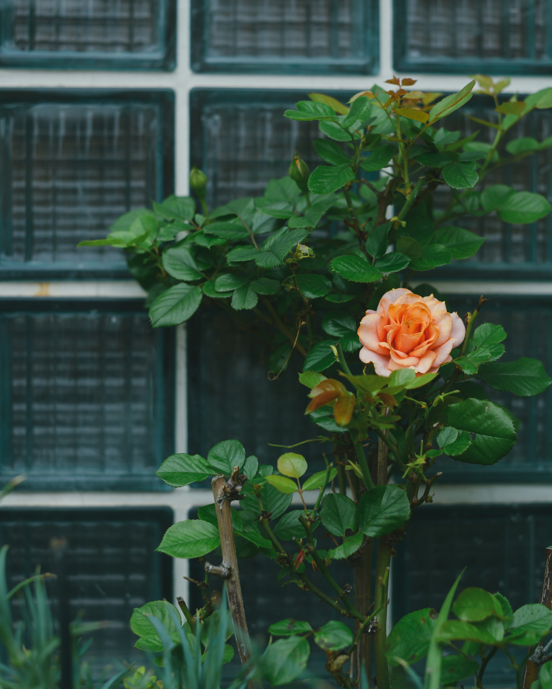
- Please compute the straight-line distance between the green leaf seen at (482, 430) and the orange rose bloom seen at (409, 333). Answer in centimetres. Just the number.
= 11.1
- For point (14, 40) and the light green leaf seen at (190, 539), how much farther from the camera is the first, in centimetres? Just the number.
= 20.3
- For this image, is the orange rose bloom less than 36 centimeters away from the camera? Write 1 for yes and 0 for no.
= 0
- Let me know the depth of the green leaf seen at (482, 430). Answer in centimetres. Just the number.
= 57.1
